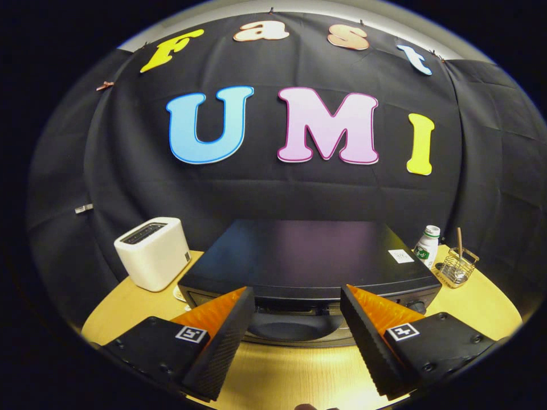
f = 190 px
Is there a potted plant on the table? No, there is not.
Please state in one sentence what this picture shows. The picture shows a gripper's two jaws in front of a black box-shaped appliance on a wooden table, with colorful letters on a dark curtain behind it.
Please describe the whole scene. A wide-angle view shows a light wooden table holding a black box-shaped appliance, with a white toaster to its left and a white bottle and a wire basket to its right. Behind the table hangs a black curtain decorated with colorful letters that read "Fast UMI". Two dark gripper jaws with orange inner surfaces extend into the foreground.
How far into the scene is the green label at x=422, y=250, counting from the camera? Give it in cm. 30.5 centimetres.
